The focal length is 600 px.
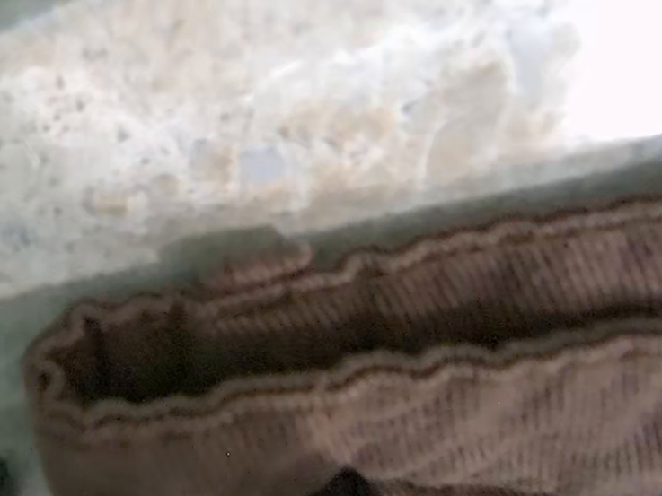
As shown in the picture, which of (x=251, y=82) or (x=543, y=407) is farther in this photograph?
(x=543, y=407)

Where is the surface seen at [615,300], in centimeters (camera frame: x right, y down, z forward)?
(3.3, 0.5, 8.9)

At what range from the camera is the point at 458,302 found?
0.278 ft

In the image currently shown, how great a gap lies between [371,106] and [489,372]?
0.04 metres

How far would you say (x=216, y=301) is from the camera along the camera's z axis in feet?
0.25

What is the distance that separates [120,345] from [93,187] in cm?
2.1

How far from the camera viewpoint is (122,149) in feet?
0.21

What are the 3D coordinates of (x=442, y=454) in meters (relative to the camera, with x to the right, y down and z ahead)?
(0.013, 0.025, 0.092)

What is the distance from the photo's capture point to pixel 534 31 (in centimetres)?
7.1

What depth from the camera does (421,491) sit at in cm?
10.0

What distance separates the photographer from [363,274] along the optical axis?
80 mm

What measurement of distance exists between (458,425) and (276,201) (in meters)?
0.04

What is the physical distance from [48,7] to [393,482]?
0.08m

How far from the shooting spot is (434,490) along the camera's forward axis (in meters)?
0.10

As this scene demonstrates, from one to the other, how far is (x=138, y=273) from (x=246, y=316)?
14 millimetres

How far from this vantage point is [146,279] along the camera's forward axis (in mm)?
76

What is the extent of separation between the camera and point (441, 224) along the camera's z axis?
0.270 ft

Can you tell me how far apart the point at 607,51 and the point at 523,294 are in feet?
0.09

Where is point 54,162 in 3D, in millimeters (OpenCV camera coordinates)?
(-32, -9, 64)
